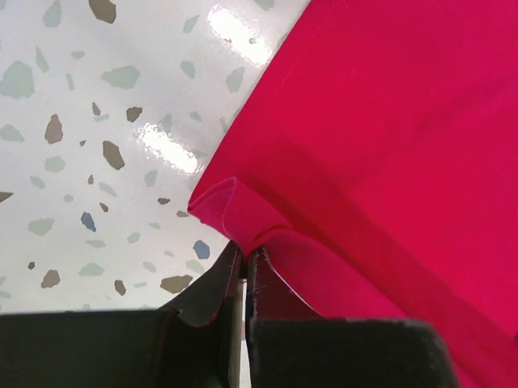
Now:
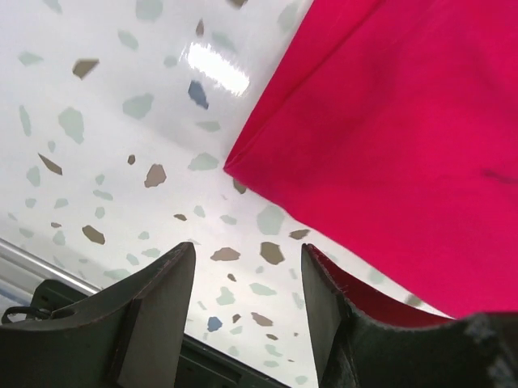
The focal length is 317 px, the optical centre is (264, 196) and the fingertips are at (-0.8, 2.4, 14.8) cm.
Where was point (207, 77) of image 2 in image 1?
[97, 210]
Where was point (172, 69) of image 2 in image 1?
[70, 204]
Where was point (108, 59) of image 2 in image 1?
[20, 193]
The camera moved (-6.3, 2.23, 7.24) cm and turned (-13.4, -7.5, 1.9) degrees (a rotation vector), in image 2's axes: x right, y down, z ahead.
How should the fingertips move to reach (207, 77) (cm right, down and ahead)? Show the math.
Match in image 1: (97, 210)
Lens distortion: small
Corrected for the turn = (97, 210) rotated by (13.4, 7.5, -1.9) degrees = (144, 141)
Shift in y = 141 − 77 = 64 px
Pixels from centre = 141 − 196 = -55 px
Depth = (focal length × move down − pixels from centre × move ahead) ÷ shift = (317 × 2.23 − (-55) × 7.24) ÷ 64 = (706.91 − (-398.2)) ÷ 64 = 1105.11 ÷ 64 = 17.3 cm
Right of the camera = (x − centre x) × depth ÷ focal length = (207 − 264) × 17.3 ÷ 317 = -3.1 cm
Down from the camera = (y − centre y) × depth ÷ focal length = (77 − 196) × 17.3 ÷ 317 = -6.5 cm
From the fingertips = (right, down, depth) − fingertips = (-3.1, -6.5, 17.3) − (-0.8, 2.4, 14.8) = (-2.3, -8.9, 2.5) cm
Would closing now pinch that exact spot? no
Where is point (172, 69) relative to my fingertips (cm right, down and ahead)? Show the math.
Match in image 1: (70, 204)
Lens distortion: small
Corrected for the turn = (70, 204) rotated by (13.4, 7.5, -1.9) degrees = (119, 136)
Shift in y = 136 − 69 = 67 px
Pixels from centre = 136 − 196 = -60 px
Depth = (focal length × move down − pixels from centre × move ahead) ÷ shift = (317 × 2.23 − (-60) × 7.24) ÷ 67 = (706.91 − (-434.4)) ÷ 67 = 1141.31 ÷ 67 = 17.0 cm
Right of the camera = (x − centre x) × depth ÷ focal length = (172 − 264) × 17.0 ÷ 317 = -4.9 cm
Down from the camera = (y − centre y) × depth ÷ focal length = (69 − 196) × 17.0 ÷ 317 = -6.8 cm
From the fingertips = (right, down, depth) − fingertips = (-4.9, -6.8, 17.0) − (-0.8, 2.4, 14.8) = (-4.1, -9.2, 2.2) cm
Would closing now pinch that exact spot? no
